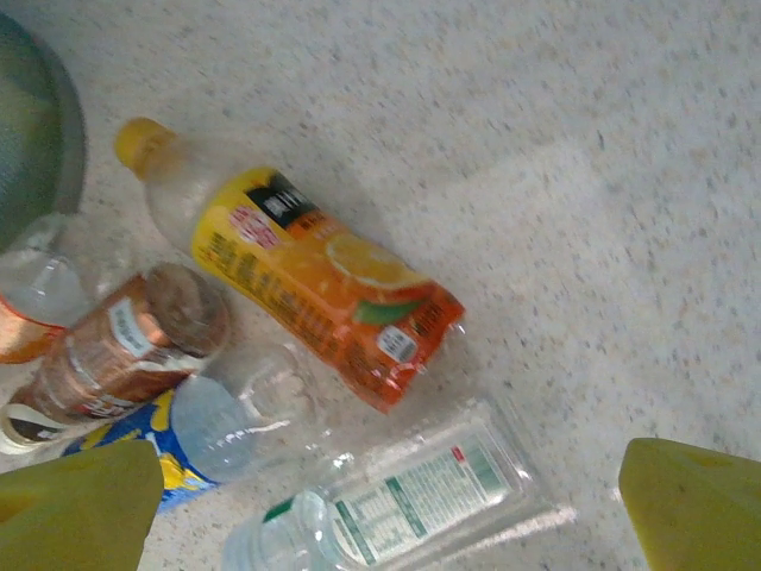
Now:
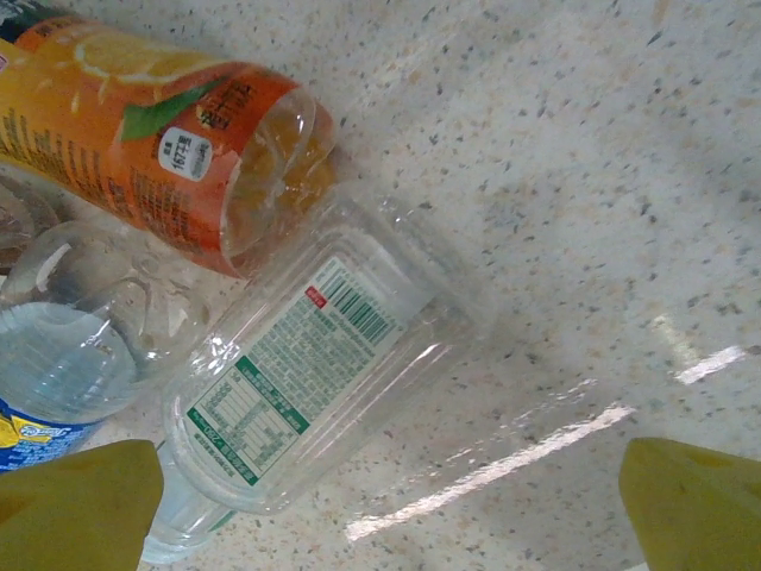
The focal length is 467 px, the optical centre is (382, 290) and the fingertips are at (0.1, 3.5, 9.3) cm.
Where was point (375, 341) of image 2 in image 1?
[488, 492]
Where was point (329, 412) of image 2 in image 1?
[444, 528]
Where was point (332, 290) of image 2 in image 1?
[470, 454]
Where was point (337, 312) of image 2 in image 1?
[469, 467]
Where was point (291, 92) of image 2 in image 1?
[461, 314]
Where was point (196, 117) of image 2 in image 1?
[410, 325]
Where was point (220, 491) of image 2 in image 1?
[342, 562]
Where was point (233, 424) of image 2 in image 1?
[369, 519]
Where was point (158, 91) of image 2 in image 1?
[382, 294]
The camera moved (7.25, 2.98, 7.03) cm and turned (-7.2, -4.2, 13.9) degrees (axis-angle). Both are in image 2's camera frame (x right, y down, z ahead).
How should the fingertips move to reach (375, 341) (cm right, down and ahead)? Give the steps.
Match in image 1: (488, 492)
Lens distortion: small
With the camera's turn undone = (488, 492) rotated by (7.2, 4.2, -13.9) degrees = (557, 396)
Parallax in x = 557 - 375 = 182 px
Pixels from centre = 557 - 382 = 175 px
Depth = (focal length * move right - pixels from centre * move ahead) / parallax = (467 * 7.25 - 175 * 7.03) / 182 = (3385.75 - 1230.25) / 182 = 2155.5 / 182 = 11.8 cm
Right of the camera = (x - centre x) * depth / focal length = (375 - 382) * 11.8 / 467 = -0.2 cm
Down from the camera = (y - centre y) * depth / focal length = (341 - 290) * 11.8 / 467 = 1.3 cm
From the fingertips = (right, down, depth) - fingertips = (-0.2, 1.3, 11.8) - (0.1, 3.5, 9.3) = (-0.3, -2.2, 2.5) cm
Is that point where the fingertips would close? no
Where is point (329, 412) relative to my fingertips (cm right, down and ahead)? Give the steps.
Match in image 1: (444, 528)
Lens distortion: small
With the camera's turn undone = (444, 528) rotated by (7.2, 4.2, -13.9) degrees = (522, 437)
Parallax in x = 522 - 329 = 193 px
Pixels from centre = 522 - 382 = 140 px
Depth = (focal length * move right - pixels from centre * move ahead) / parallax = (467 * 7.25 - 140 * 7.03) / 193 = (3385.75 - 984.2) / 193 = 2401.55 / 193 = 12.4 cm
Right of the camera = (x - centre x) * depth / focal length = (329 - 382) * 12.4 / 467 = -1.4 cm
Down from the camera = (y - centre y) * depth / focal length = (412 - 290) * 12.4 / 467 = 3.2 cm
From the fingertips = (right, down, depth) - fingertips = (-1.4, 3.2, 12.4) - (0.1, 3.5, 9.3) = (-1.5, -0.3, 3.1) cm
Is that point where the fingertips would close? no
